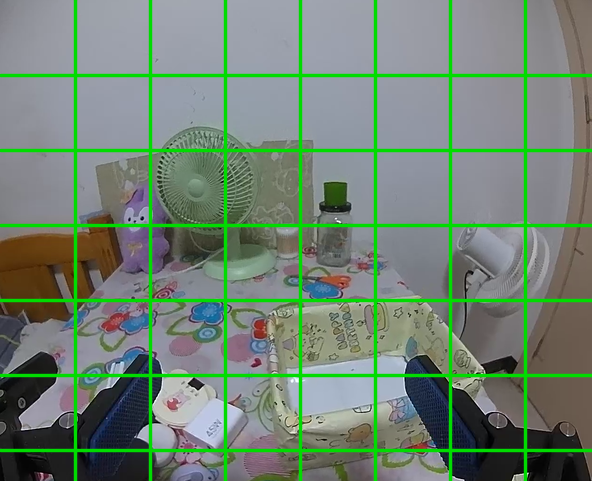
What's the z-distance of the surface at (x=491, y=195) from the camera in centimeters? 78.6 centimeters.
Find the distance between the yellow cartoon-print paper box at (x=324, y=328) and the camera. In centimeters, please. 33.2 centimeters.
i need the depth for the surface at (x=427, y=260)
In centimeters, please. 84.3 centimeters.
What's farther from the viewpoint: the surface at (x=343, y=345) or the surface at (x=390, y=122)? The surface at (x=390, y=122).
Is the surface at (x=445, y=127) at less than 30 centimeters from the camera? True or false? False.
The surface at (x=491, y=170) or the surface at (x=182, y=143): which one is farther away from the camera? The surface at (x=491, y=170).
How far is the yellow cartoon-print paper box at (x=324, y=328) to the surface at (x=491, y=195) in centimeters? 79.7 centimeters.
